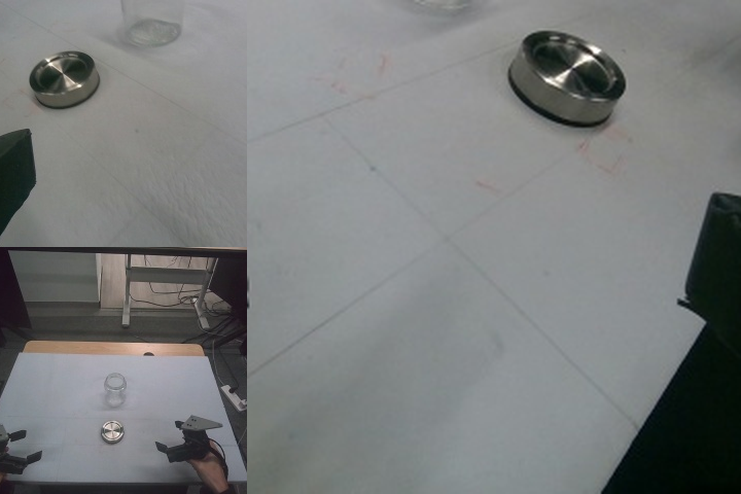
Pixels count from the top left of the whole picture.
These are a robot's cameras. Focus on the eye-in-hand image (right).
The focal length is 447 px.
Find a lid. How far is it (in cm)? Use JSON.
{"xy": [567, 77], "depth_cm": 26.7}
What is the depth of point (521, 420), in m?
0.156
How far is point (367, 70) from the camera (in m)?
0.250
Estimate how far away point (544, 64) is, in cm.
26.8
